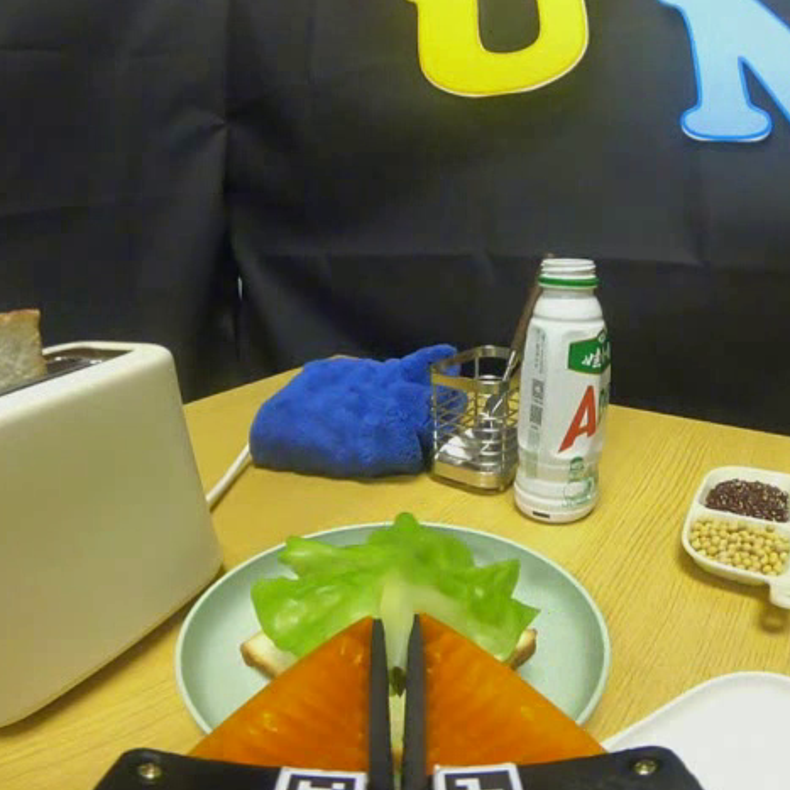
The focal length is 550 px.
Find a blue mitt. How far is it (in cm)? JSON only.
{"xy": [352, 413], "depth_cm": 46.7}
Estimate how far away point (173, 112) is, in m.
0.855
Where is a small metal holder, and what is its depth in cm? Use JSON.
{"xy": [474, 416], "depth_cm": 43.8}
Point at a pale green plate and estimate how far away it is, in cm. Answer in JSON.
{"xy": [572, 619], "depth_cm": 25.7}
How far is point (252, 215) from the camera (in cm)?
98.6
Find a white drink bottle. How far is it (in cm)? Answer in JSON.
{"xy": [564, 391], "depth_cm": 35.2}
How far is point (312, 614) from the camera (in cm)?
16.3
